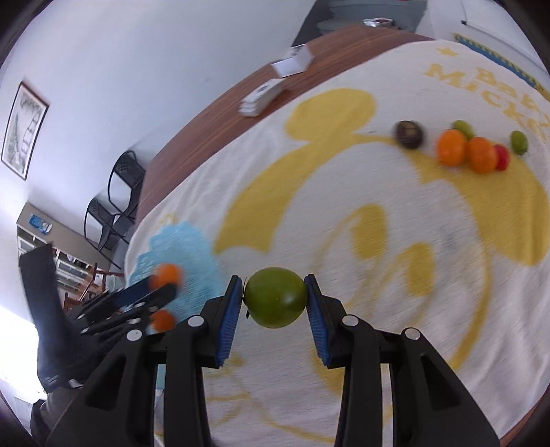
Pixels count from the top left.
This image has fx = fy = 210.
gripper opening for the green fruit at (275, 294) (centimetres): 3.3
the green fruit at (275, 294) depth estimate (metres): 0.102
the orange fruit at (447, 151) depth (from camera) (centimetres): 14.6
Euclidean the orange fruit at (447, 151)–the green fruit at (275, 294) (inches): 8.2
